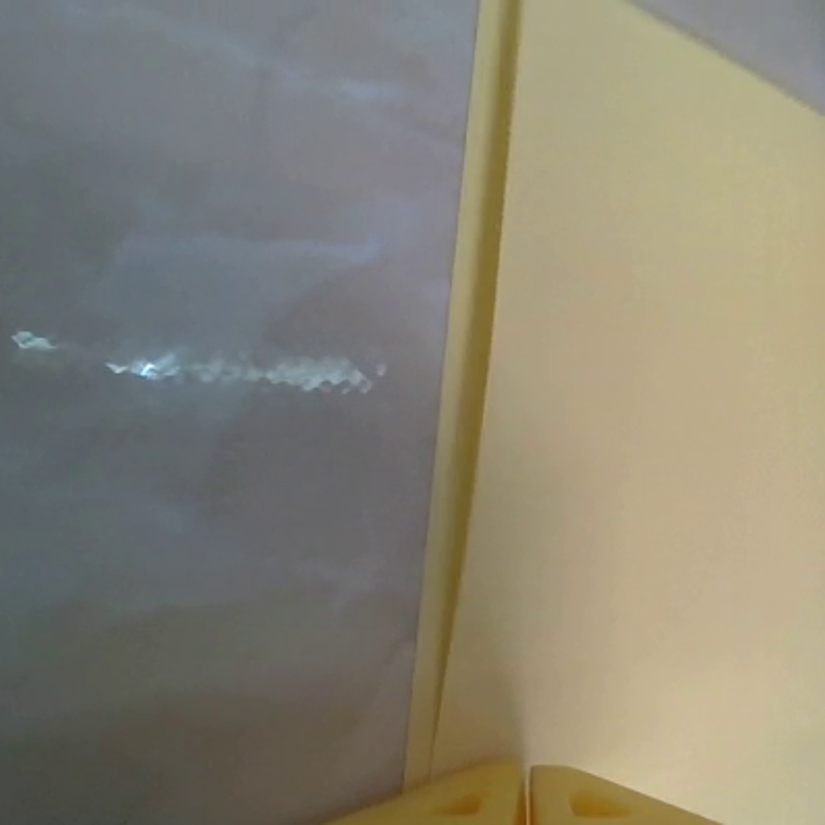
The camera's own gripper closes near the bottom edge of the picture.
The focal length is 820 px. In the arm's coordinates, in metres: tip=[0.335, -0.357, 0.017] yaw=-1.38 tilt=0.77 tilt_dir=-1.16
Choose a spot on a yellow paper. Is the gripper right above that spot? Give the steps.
Yellow paper: pixel (714, 305)
Going straight down, the gripper lands at: (515, 794)
Error right in the picture ≈ 0.032 m
Error up in the picture ≈ 0.054 m
Picture right, in the arm's axes = (cos(yaw), sin(yaw)) = (cos(-1.38), sin(-1.38)) = (0.190, -0.982)
Picture up, in the arm's axes = (-sin(yaw), cos(yaw)) = (0.982, 0.190)
Move = error right * picture right + error up * picture up = 0.032 * (0.190, -0.982) + 0.054 * (0.982, 0.190) = (0.059, -0.021) m
Target = tip + move = (0.335, -0.357) + (0.059, -0.021) = (0.394, -0.378) m
Distance to move = sqrt(0.059^2 + (-0.021)^2) = 0.063 m
Lined up (within 0.02 m)? 0.063 >= 0.02, so no
